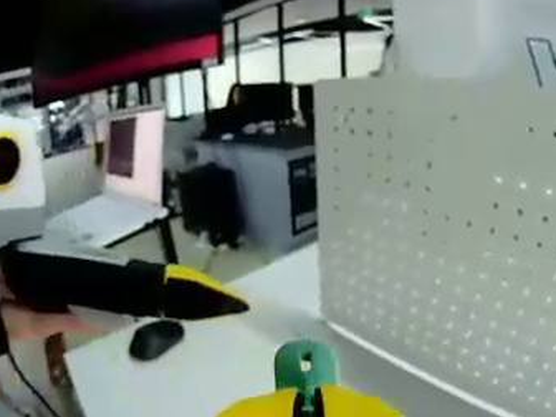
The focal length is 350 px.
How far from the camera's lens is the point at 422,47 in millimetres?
2339

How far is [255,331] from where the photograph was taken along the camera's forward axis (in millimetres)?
538

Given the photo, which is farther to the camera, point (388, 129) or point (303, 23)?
point (303, 23)

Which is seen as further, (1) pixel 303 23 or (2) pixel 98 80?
(1) pixel 303 23

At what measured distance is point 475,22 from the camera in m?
1.97

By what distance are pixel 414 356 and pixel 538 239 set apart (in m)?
0.24

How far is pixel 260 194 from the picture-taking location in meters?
2.60

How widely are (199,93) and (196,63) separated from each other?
5.06 m

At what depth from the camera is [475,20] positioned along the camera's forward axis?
1964mm

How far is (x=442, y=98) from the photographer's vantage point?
0.993 ft

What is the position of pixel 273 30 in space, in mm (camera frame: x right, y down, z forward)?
(-96, -2471, 4436)

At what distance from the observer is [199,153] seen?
117.13 inches

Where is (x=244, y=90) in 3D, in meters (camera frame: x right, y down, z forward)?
(-0.305, -1.028, 2.928)

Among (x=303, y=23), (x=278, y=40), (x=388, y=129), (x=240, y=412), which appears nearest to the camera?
(x=240, y=412)

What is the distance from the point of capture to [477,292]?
320 mm

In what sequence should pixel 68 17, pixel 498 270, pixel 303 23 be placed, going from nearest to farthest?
pixel 498 270 → pixel 68 17 → pixel 303 23

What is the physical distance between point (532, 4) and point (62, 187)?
193.95 inches

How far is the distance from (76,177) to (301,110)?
109.74 inches

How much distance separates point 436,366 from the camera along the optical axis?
383 millimetres

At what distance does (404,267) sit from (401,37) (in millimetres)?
2632

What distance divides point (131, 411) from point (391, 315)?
0.37 metres

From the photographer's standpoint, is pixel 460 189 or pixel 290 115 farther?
pixel 290 115

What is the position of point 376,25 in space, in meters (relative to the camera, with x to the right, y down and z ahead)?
(1.018, -1.990, 3.315)
